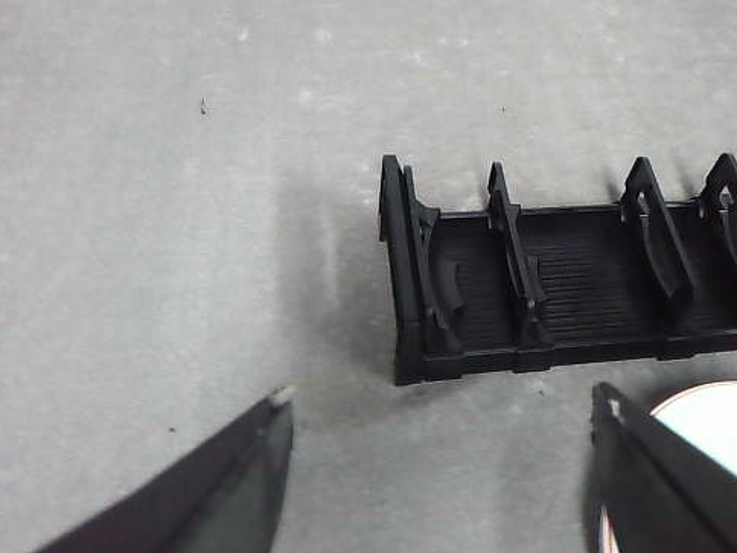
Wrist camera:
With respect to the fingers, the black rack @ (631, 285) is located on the right.
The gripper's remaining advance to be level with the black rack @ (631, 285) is 0.326 metres.
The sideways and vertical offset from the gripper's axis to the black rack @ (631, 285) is 0.127 metres to the right and 0.122 metres down.
